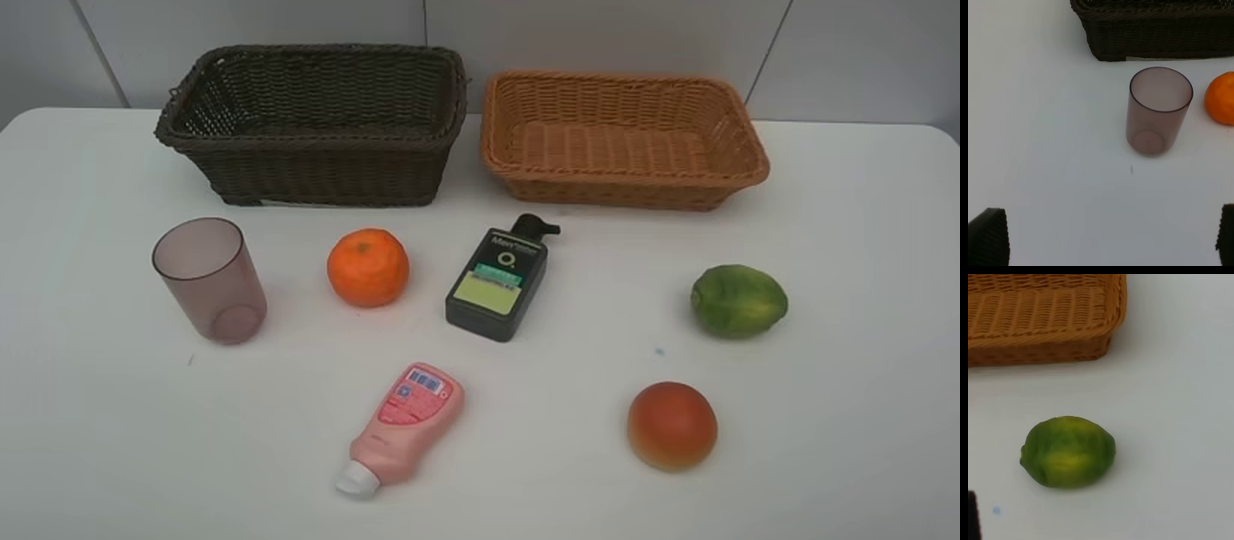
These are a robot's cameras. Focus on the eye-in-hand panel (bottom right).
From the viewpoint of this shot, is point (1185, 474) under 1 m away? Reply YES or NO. YES
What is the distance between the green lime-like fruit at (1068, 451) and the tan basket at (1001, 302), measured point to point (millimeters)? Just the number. 310
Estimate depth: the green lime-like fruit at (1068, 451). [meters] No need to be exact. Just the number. 0.40
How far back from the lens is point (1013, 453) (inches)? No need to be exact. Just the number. 19
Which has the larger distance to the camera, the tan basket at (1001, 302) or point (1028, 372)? tan basket at (1001, 302)
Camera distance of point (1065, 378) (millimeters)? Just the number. 531
